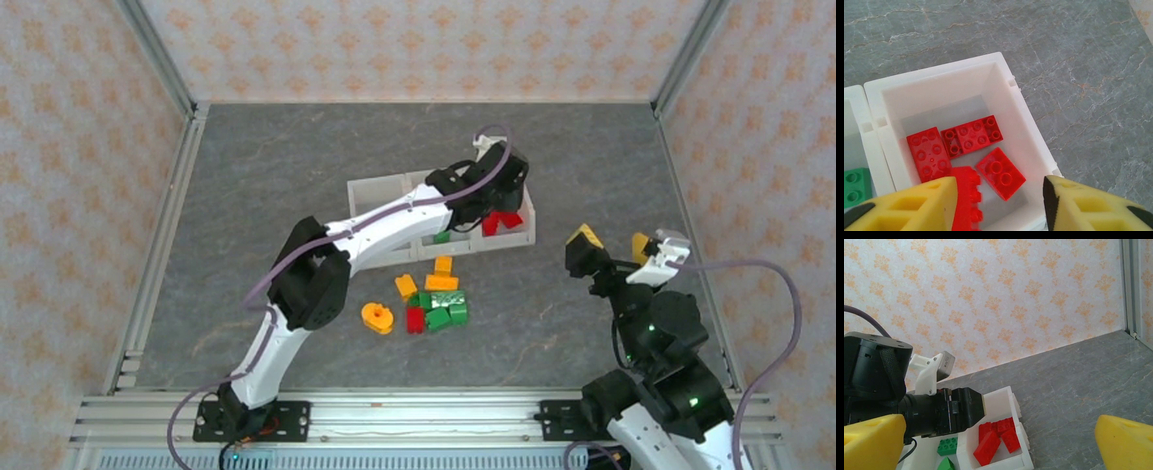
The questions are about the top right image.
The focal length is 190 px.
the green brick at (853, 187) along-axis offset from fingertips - 5.1 centimeters
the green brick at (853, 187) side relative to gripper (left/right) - left
